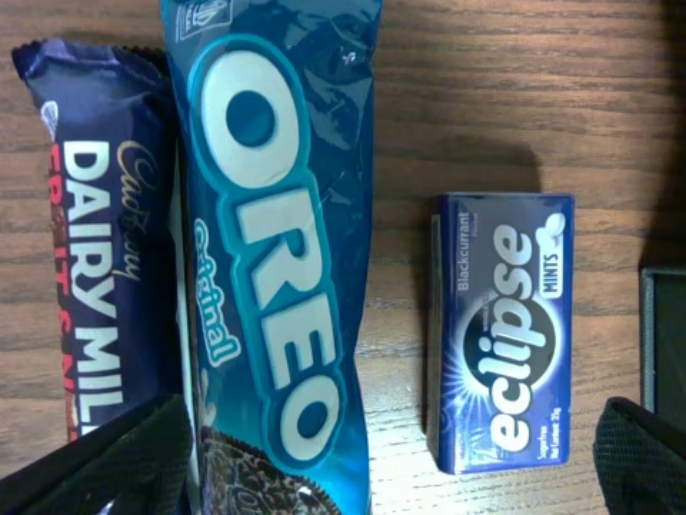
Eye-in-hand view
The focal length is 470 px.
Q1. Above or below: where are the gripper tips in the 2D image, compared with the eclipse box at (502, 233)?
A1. below

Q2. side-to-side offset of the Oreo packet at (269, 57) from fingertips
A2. 1.0 in left

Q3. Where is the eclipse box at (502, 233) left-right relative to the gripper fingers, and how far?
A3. 1.2 in right

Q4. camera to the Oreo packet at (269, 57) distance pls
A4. around 3.8 in

